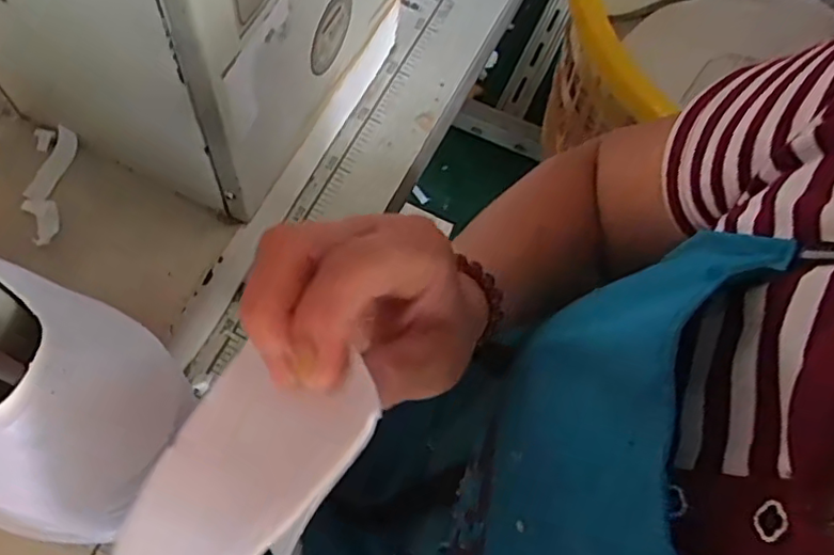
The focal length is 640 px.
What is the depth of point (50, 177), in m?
0.397
